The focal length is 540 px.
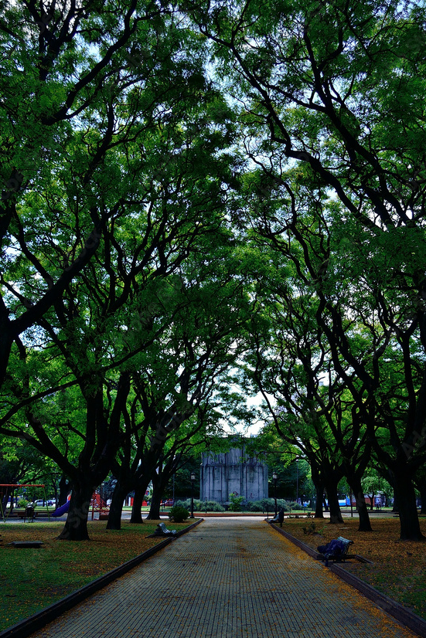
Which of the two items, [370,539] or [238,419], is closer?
[370,539]

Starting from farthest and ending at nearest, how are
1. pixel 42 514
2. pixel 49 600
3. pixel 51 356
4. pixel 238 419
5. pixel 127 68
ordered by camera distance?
1. pixel 42 514
2. pixel 238 419
3. pixel 51 356
4. pixel 127 68
5. pixel 49 600

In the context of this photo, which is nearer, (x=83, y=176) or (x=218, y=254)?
(x=83, y=176)

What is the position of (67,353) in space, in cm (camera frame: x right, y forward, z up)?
(-404, 1512, -95)

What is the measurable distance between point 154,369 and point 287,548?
8.36 metres

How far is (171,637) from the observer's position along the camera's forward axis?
7.15m

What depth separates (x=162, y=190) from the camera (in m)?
14.8

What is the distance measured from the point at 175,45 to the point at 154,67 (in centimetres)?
65

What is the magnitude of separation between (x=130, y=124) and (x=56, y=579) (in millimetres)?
10017

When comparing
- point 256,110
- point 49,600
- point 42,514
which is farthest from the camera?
point 42,514

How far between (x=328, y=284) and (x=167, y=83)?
577cm

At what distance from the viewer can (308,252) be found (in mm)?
19239

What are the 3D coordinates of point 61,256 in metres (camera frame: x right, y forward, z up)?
(-4.38, 15.68, 1.83)

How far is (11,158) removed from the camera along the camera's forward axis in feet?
30.3

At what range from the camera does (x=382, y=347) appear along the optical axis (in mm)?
18107

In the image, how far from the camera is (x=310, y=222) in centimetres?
1830

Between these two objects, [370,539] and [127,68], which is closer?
[127,68]

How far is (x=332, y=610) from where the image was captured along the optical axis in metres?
8.66

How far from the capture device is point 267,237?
59.6 ft

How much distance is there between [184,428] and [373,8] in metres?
25.4

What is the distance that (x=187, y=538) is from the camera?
23.6m

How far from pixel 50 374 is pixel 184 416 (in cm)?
815

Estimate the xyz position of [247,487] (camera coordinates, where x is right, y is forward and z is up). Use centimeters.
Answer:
(401, 6247, -1939)
